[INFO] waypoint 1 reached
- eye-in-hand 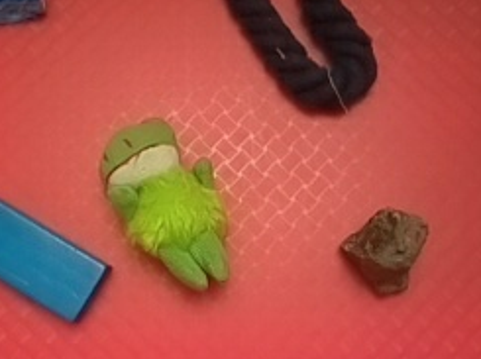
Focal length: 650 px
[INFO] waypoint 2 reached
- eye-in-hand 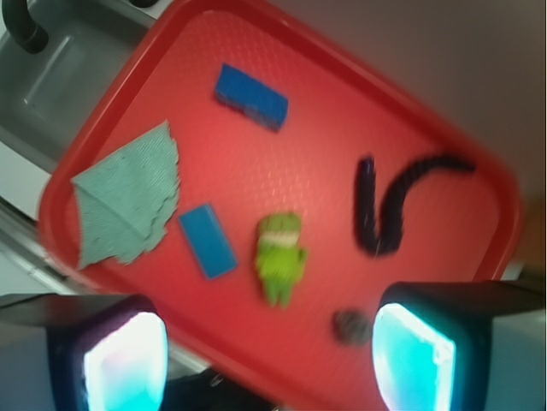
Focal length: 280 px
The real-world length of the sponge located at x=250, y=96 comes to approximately 3.1 inches.
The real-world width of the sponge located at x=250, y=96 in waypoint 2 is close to 1.4 inches.
